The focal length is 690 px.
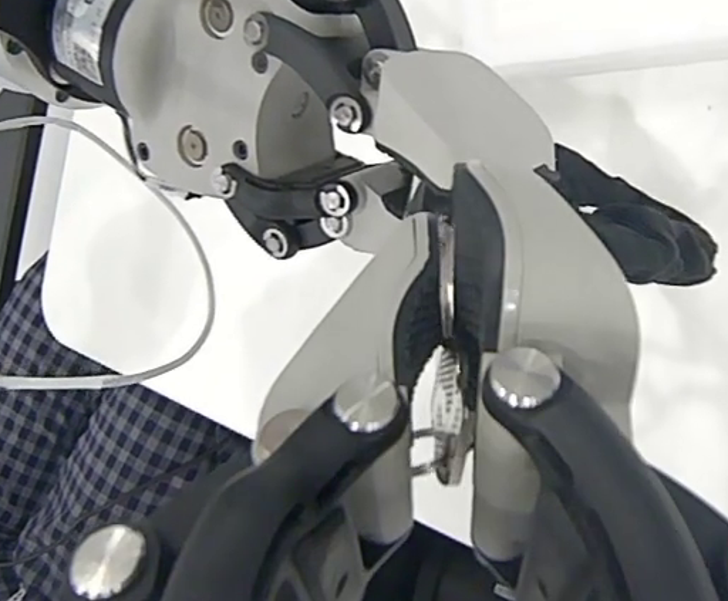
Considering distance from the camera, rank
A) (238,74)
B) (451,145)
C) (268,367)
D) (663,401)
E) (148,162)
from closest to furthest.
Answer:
(451,145) < (238,74) < (148,162) < (663,401) < (268,367)

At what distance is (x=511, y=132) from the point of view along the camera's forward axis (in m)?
0.160

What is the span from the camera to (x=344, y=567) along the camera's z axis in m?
0.090

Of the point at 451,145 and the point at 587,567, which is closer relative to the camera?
the point at 587,567

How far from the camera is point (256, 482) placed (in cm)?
8.1

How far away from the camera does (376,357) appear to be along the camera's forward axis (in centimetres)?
9.9

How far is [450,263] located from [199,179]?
113 millimetres

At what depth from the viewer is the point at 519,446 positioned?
0.274 ft

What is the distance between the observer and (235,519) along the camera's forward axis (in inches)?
3.03

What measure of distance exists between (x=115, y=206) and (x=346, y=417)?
0.629 metres

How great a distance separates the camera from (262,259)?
59.1cm

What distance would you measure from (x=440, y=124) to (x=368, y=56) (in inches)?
1.15

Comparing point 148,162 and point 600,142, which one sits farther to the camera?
point 600,142

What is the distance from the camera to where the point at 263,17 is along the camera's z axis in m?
0.169

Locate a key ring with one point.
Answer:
[451,408]

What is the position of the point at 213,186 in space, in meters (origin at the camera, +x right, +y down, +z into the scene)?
(-0.043, -0.033, 0.199)

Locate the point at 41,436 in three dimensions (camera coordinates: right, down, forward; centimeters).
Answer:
(-35.6, 14.7, 82.6)

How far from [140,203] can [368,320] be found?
1.930ft
